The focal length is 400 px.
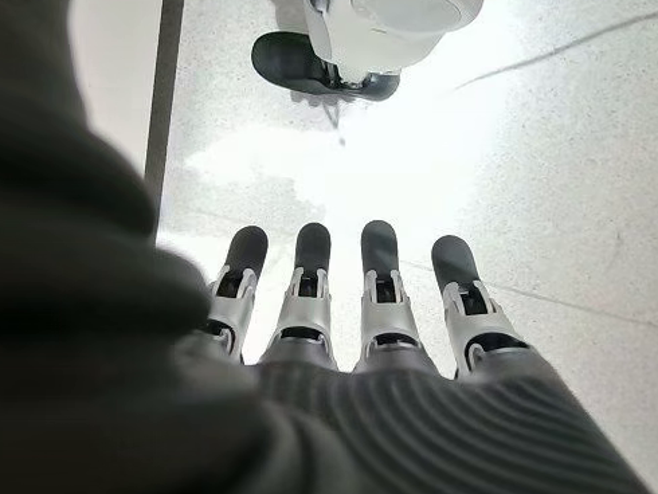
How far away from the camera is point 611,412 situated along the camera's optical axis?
0.548 metres

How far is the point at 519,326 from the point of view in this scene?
52.7cm

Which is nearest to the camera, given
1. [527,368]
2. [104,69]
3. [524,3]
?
[527,368]

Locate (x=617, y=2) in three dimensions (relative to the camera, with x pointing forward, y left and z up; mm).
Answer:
(421, -300, 255)

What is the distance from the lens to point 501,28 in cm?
43.6

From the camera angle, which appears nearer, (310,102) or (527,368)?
(527,368)

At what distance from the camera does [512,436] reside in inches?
2.46

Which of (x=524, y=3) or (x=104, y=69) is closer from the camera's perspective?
(x=104, y=69)

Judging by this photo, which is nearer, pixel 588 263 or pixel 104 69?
pixel 104 69

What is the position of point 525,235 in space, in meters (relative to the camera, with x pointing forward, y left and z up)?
(0.495, -0.238, 0.014)

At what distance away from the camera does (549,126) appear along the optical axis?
18.10 inches

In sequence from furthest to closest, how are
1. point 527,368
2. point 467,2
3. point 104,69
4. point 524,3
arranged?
1. point 524,3
2. point 104,69
3. point 467,2
4. point 527,368

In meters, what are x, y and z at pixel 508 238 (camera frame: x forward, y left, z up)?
(0.498, -0.219, 0.010)

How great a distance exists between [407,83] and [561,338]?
37.5 centimetres

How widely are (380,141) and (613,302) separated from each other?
0.349m

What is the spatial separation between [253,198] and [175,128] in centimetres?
12.7

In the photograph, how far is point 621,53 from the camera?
43.4 cm

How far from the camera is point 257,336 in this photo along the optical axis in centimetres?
55.5

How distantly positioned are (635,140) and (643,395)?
0.330m

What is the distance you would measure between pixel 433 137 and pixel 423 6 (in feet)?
0.897

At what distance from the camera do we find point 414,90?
18.06 inches

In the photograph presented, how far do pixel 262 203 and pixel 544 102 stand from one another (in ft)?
1.129

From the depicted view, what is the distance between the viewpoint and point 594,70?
0.441 m
